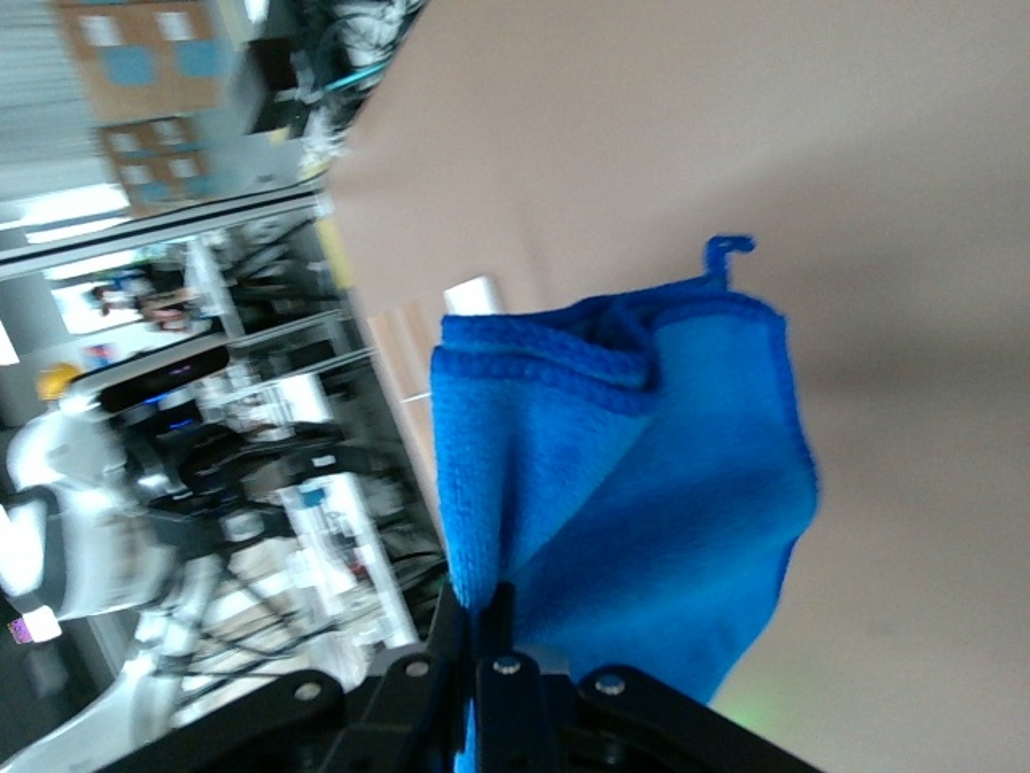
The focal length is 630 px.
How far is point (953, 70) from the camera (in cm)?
32.3
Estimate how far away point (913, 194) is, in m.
0.359
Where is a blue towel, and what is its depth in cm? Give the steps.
Location: (628, 471)
Endpoints: (443, 524), (809, 450)
Apparent size = √((809 − 443)² + (524 − 450)²) = 373 px
Real size ≈ 10.1 cm
Depth = focal length × real size ÷ apparent size = 630 × 10.1 ÷ 373 = 17.1 cm
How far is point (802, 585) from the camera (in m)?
0.537
